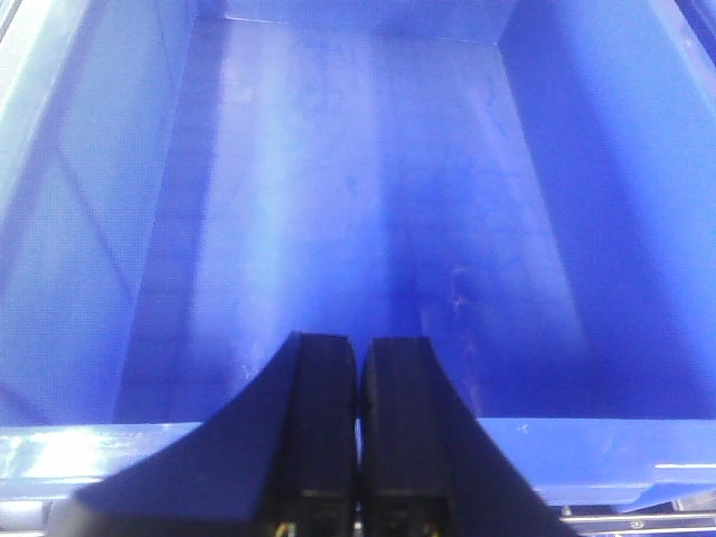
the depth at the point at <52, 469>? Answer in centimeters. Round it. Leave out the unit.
16
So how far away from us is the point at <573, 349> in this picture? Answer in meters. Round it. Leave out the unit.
0.39
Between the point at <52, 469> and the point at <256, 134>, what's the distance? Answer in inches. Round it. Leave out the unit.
13
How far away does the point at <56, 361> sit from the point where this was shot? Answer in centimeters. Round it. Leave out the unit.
25
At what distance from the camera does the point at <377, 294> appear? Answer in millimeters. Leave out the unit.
391
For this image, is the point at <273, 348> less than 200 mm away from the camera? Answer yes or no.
No.
